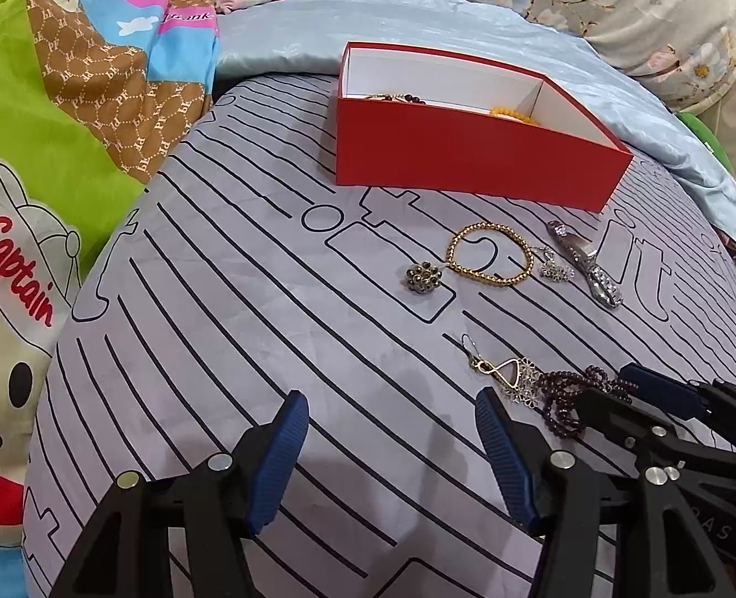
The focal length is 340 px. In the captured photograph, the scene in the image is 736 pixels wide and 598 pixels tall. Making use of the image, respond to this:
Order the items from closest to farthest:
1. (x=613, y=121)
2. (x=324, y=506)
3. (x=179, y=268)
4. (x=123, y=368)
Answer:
(x=324, y=506), (x=123, y=368), (x=179, y=268), (x=613, y=121)

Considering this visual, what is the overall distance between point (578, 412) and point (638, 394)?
51 mm

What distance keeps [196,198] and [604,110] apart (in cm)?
53.4

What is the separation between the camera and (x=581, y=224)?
22.7 centimetres

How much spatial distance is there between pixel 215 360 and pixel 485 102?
14.60 inches

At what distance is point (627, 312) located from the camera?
0.603ft

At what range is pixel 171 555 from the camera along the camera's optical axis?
0.309ft

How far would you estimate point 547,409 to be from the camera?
14.6cm

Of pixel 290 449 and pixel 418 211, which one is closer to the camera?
pixel 290 449

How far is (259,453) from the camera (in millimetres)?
81

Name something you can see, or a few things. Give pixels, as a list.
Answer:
- orange bead bracelet (514, 114)
- dark bead bracelet (398, 98)

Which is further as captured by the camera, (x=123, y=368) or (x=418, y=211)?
(x=418, y=211)

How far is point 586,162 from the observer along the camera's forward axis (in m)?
0.20

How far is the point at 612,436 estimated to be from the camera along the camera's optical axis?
110 millimetres

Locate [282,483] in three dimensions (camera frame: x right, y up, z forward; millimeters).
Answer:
(-25, -53, 86)

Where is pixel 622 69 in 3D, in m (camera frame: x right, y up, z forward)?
(0.894, 0.841, 0.750)

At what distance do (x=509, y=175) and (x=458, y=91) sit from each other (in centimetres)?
17.6

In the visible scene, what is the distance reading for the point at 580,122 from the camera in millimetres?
248
